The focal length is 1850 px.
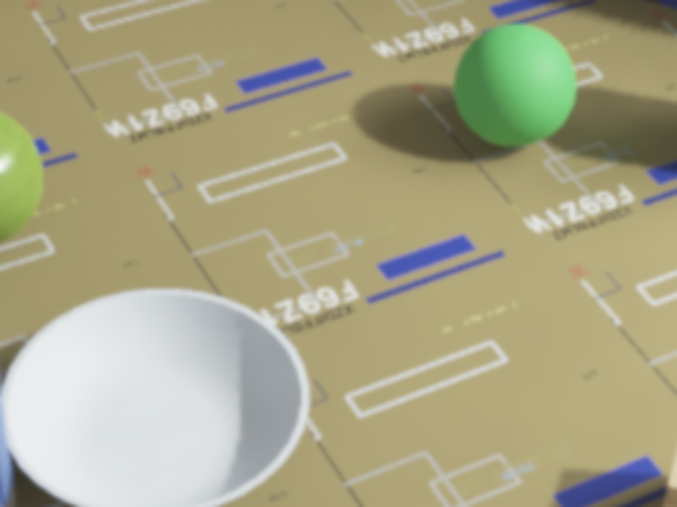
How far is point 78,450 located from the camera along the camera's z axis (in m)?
0.851

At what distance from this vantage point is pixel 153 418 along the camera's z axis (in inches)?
34.12

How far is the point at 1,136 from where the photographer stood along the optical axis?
91.8 cm

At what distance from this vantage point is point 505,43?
0.983 metres

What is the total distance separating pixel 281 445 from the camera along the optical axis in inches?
32.81
